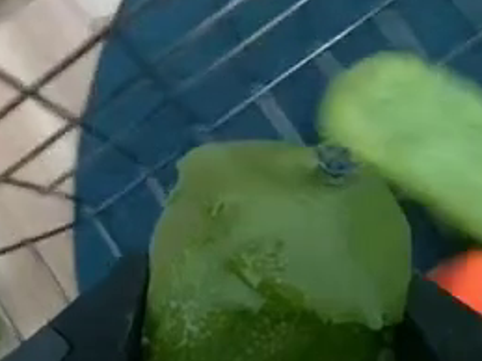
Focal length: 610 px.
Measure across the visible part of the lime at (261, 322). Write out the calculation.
Actual span ≈ 3.3 cm
Endpoints: (145, 312), (394, 334)
Apparent span = √((394 - 145)² + (334 - 312)²) = 250 px
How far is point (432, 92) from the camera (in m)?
0.173
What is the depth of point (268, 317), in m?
0.068
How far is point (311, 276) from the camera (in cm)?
7.0
